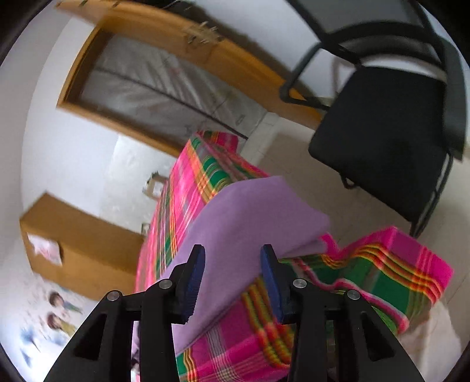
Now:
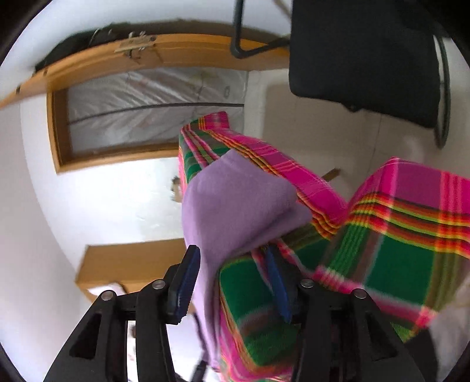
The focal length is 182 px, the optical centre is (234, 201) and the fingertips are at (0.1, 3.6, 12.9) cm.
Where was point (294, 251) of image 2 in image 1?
[311, 268]
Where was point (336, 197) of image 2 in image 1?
[335, 243]
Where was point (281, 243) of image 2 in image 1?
[300, 260]
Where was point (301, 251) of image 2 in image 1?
[316, 270]
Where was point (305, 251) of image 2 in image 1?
[319, 270]
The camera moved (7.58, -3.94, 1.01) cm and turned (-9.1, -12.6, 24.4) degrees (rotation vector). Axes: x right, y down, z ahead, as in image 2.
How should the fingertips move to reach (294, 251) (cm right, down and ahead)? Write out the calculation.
Match in image 1: (311, 268)
Lens distortion: too large to triangulate
Estimated depth ≈ 12.9 cm
Right of the camera ≈ 4.5 cm
Down from the camera ≈ 3.7 cm
From the fingertips = (right, down, depth) − fingertips = (4.5, 3.7, 12.9) − (0.1, 3.6, 12.9) = (4.4, 0.1, 0.0) cm
Between the fingers? maybe
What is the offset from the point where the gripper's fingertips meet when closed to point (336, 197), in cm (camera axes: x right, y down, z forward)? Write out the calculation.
Match in image 1: (335, 243)
Lens distortion: too large to triangulate
Estimated depth ≈ 17.6 cm
Right of the camera ≈ 11.1 cm
Down from the camera ≈ -0.4 cm
From the fingertips = (right, down, depth) − fingertips = (11.1, -0.4, 17.6) − (0.1, 3.6, 12.9) = (11.0, -4.0, 4.7) cm
Between the fingers? no
